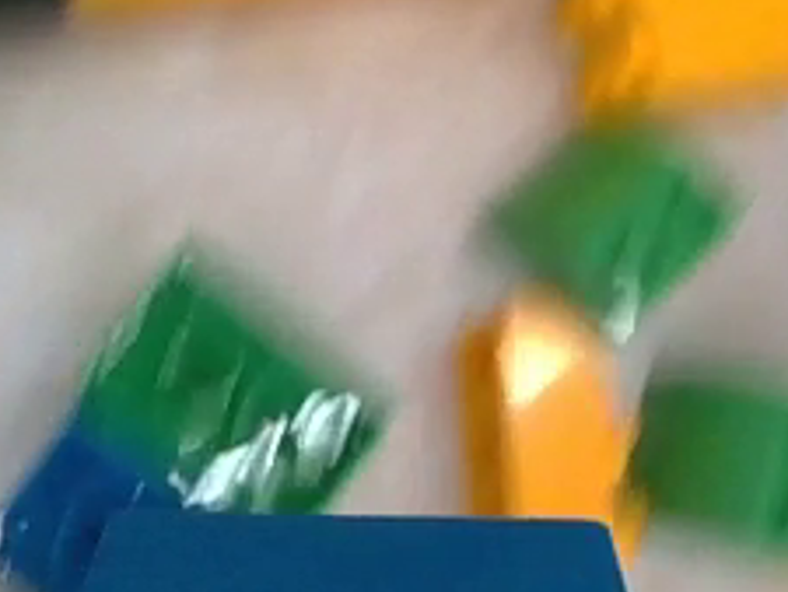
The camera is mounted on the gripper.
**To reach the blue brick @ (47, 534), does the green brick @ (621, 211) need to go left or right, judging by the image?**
left

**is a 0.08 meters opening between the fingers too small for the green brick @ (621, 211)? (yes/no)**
no

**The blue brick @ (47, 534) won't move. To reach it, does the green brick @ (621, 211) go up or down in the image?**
down

